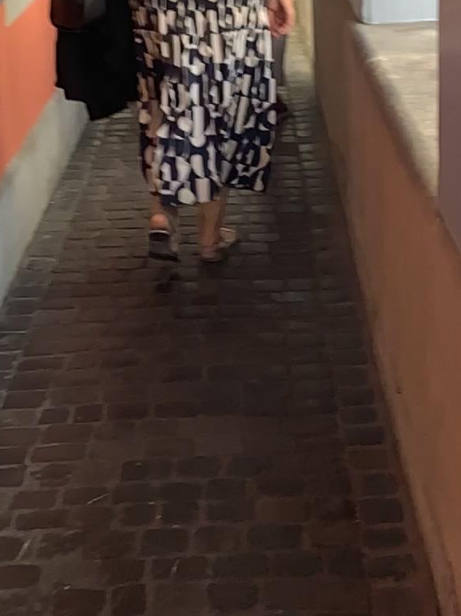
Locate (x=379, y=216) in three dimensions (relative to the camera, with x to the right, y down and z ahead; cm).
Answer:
(33, -20, 281)

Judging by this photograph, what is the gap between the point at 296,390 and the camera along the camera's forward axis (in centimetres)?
306

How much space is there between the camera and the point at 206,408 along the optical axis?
9.85 ft

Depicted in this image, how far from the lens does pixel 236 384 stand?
3107 millimetres

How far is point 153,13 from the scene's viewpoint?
343 centimetres

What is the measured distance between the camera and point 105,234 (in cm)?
400

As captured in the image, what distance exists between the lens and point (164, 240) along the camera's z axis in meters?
3.78

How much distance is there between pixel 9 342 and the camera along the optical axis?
3351mm

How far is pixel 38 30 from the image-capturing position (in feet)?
14.0

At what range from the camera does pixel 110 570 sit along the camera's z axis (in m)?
2.44
